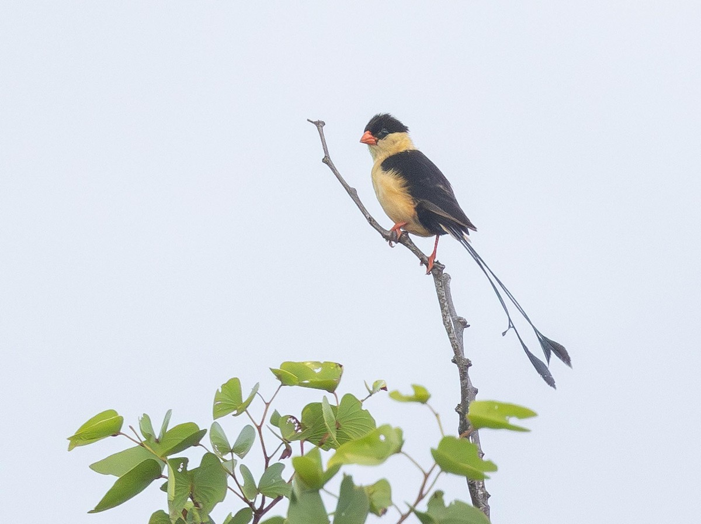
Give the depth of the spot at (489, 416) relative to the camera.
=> 87.8 cm
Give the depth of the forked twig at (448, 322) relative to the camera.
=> 123.0 cm
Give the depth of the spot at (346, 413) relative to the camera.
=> 108.5 cm
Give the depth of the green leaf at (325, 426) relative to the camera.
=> 109.7 cm
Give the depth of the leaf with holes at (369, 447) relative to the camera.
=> 87.8 cm
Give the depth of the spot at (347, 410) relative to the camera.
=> 108.5 cm
